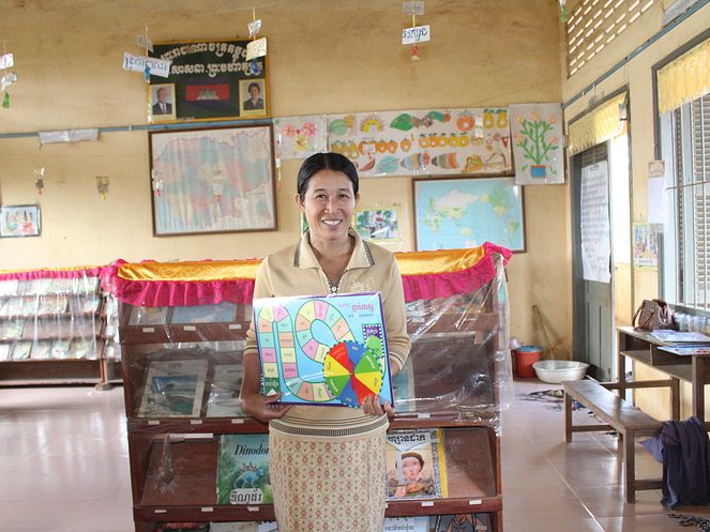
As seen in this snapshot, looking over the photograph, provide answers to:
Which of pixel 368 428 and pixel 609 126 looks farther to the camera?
pixel 609 126

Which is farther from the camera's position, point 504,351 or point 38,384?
point 38,384

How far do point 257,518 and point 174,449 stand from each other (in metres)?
0.56

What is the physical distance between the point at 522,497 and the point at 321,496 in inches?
87.2

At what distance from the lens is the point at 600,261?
6.07m

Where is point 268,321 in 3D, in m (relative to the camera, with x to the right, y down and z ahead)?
(-0.24, 0.15, 1.75)

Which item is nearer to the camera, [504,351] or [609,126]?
[504,351]

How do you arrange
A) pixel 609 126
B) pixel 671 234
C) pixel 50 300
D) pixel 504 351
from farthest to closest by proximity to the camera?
pixel 50 300 → pixel 609 126 → pixel 671 234 → pixel 504 351

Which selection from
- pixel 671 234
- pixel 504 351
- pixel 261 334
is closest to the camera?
pixel 261 334

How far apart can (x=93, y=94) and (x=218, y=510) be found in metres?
5.80

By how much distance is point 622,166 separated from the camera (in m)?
5.83

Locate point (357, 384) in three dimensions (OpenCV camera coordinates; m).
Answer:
(0.01, 0.32, 1.71)

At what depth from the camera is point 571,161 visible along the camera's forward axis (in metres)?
6.68

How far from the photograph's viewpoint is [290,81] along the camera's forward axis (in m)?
7.04

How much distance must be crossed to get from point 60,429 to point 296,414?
4384 mm

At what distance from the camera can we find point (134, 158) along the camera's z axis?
722cm

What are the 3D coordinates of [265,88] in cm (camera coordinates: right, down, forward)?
(-99, -196, 704)

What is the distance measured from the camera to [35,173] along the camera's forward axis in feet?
24.1

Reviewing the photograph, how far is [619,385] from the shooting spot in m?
4.48

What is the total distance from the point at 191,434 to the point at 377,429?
1.52 m

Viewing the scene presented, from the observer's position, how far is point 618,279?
5.65 meters

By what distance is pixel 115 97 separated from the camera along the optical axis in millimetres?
7225

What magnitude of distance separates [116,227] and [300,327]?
242 inches
